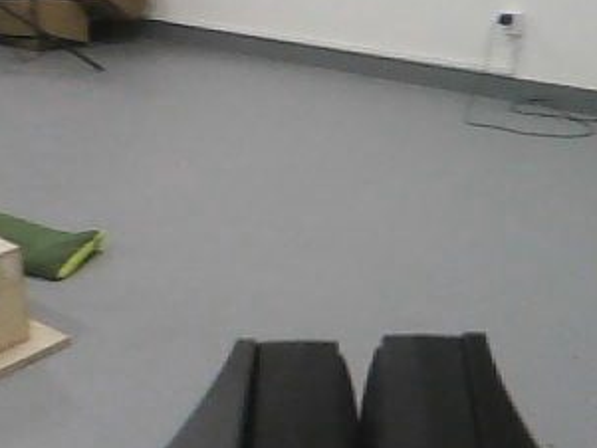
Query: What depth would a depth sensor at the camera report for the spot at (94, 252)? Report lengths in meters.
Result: 2.52 meters
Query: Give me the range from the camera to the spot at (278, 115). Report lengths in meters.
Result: 3.64 meters
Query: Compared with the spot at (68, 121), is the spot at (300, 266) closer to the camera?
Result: yes
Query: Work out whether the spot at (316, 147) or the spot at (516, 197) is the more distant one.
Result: the spot at (316, 147)
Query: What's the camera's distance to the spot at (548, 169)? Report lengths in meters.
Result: 3.03 meters
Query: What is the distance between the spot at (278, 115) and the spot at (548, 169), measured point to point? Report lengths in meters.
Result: 1.08 meters
